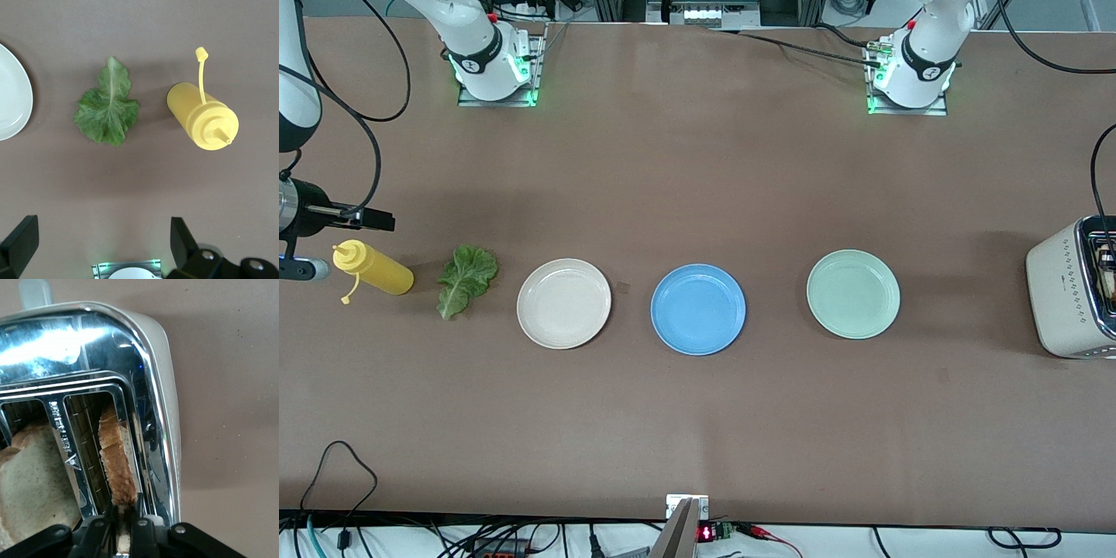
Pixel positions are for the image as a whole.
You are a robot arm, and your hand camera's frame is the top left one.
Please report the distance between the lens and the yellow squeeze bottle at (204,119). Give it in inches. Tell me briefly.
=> It's about 11.2 inches away.
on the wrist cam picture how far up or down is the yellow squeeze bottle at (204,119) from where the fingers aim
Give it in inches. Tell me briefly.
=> 2.8 inches up in the tool frame.
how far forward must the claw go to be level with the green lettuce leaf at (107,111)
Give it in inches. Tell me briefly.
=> 10.9 inches forward.
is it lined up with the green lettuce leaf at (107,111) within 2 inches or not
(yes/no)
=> no
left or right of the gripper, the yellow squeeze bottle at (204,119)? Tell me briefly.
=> Right, no doubt.
